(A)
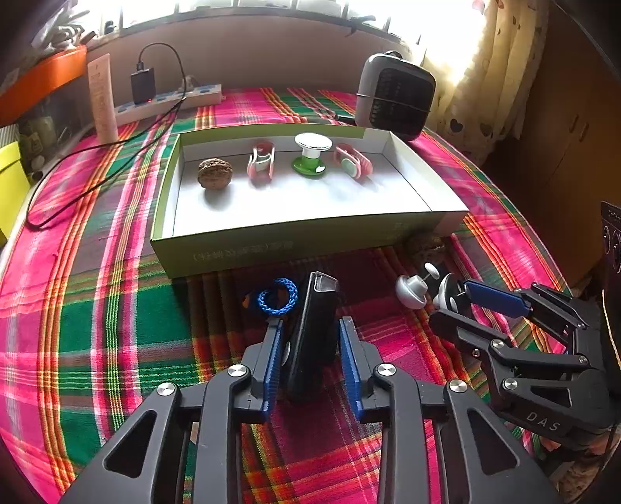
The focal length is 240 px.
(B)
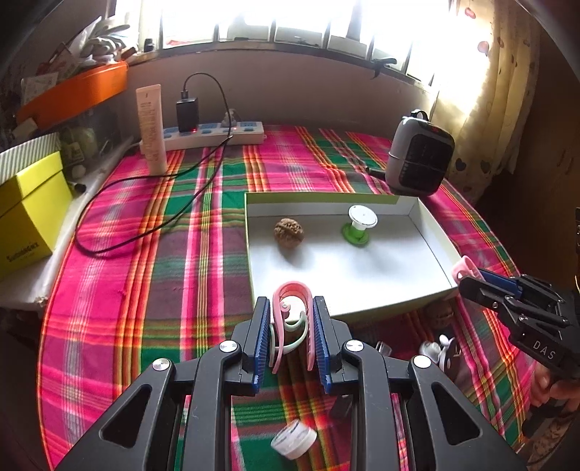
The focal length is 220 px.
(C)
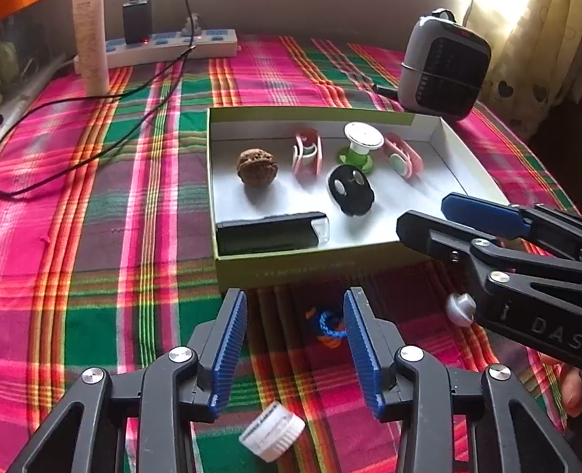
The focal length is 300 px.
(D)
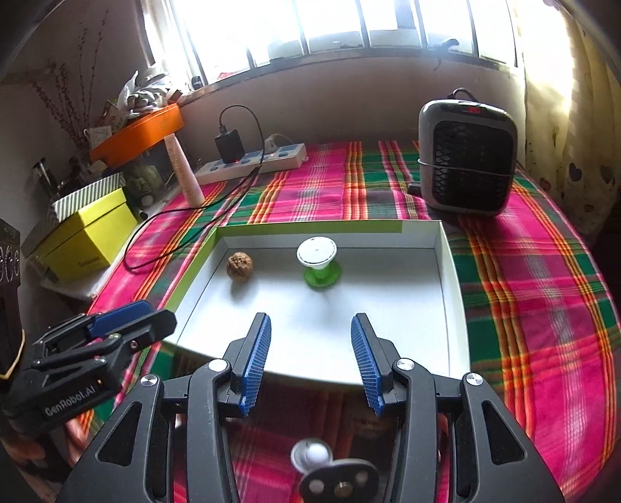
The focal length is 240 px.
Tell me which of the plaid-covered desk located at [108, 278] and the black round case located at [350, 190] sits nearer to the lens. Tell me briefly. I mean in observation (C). The plaid-covered desk is nearer.
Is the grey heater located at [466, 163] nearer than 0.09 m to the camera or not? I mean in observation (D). nope
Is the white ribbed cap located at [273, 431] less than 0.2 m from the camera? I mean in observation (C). yep
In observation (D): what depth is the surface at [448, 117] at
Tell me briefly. That's 0.176 m.
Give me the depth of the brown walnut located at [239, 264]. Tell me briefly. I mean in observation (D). Its depth is about 0.227 m.
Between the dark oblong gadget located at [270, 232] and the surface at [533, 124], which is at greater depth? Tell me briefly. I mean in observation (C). The surface at [533, 124], by depth.
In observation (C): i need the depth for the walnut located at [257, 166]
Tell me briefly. It's about 0.209 m away.
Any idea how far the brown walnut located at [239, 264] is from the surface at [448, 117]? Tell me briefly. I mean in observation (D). Just about 0.257 m.
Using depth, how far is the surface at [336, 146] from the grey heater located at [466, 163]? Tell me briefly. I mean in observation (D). Straight line: 0.328 m.
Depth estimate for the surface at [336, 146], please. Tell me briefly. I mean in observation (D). It's about 0.472 m away.
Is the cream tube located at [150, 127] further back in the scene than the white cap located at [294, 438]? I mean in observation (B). yep
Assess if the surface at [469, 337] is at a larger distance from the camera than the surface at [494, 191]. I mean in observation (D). nope
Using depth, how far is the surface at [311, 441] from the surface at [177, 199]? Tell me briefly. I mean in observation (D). That's roughly 0.530 m.
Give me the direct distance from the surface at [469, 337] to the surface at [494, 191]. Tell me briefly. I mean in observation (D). Approximately 0.165 m.
